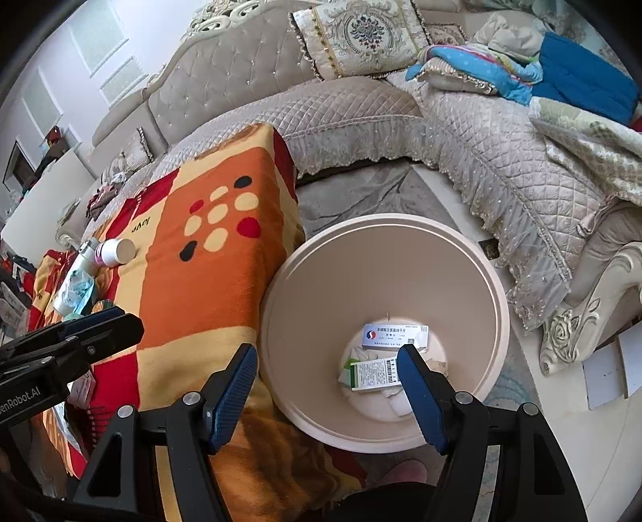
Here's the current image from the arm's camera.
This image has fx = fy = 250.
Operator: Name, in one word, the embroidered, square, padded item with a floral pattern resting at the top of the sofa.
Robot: Cushion
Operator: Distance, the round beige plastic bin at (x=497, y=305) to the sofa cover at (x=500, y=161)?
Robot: 48.3 cm
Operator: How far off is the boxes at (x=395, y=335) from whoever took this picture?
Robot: 43.7 cm
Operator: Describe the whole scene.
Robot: A cluttered living area has an ornate, tufted sofa with quilted covers, cushions and piled fabrics. In front of it, a round tub holds a couple of small boxes, next to a surface draped in an orange, red and yellow cloth with a paw-print design. Black gripper arms with blue pads reach in from the bottom of the view.
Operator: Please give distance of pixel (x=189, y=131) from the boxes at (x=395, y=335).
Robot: 167.7 cm
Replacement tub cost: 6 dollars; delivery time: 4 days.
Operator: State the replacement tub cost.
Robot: 6 dollars
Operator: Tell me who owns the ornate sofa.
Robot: I can't tell from the photo who owns the sofa.
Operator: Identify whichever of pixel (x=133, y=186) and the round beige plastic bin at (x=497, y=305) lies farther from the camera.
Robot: pixel (x=133, y=186)
